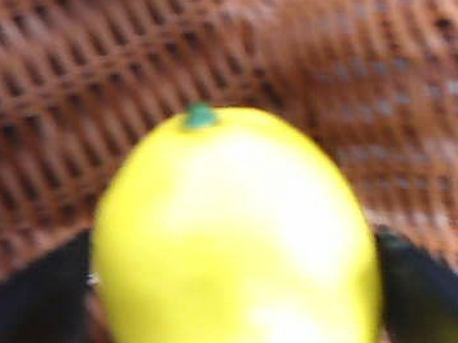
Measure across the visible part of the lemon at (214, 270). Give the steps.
Actual size ≈ 5.3 cm
Opposite edges: (95, 270), (377, 270)
Apparent size = 377 − 95 = 282 px
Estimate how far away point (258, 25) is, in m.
0.148
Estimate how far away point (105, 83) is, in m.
0.144
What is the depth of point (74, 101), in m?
0.143
